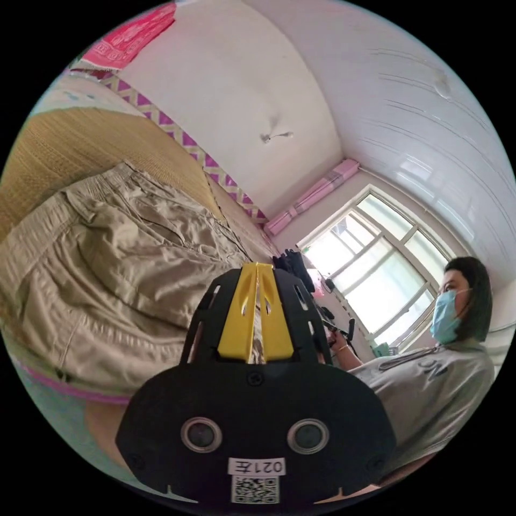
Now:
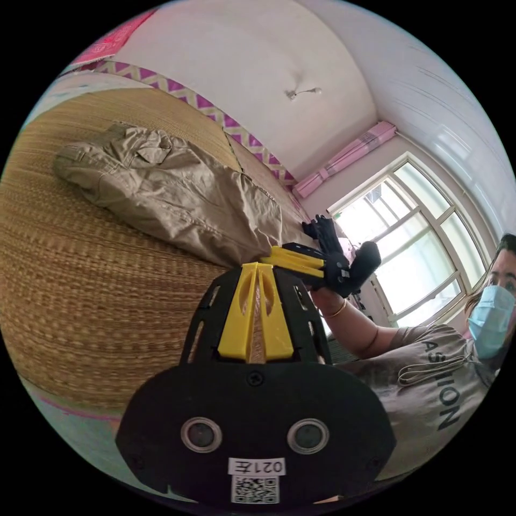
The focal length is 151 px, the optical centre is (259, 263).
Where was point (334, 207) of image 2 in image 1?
[302, 241]
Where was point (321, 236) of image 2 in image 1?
[291, 268]
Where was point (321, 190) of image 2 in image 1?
[290, 227]
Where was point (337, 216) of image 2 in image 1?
[306, 250]
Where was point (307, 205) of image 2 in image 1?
[277, 241]
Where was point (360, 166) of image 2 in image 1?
[326, 202]
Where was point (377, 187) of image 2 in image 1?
[342, 220]
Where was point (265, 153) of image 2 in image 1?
[239, 193]
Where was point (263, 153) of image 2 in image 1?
[238, 193]
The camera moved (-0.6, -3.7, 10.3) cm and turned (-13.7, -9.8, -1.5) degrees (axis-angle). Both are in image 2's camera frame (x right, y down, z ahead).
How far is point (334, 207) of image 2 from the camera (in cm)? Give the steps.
Same point in image 1: (302, 241)
Lens distortion: too large to triangulate
Depth by eye ~ 285.7 cm
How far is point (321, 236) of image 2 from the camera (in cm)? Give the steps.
Same point in image 1: (291, 268)
Lens distortion: small
With the camera's turn undone = (291, 268) rotated by (13.7, 9.8, 1.5) degrees = (321, 232)
Disparity in y = 232 - 236 = -4 px, too small to triangulate
Depth by eye ~ 143.7 cm
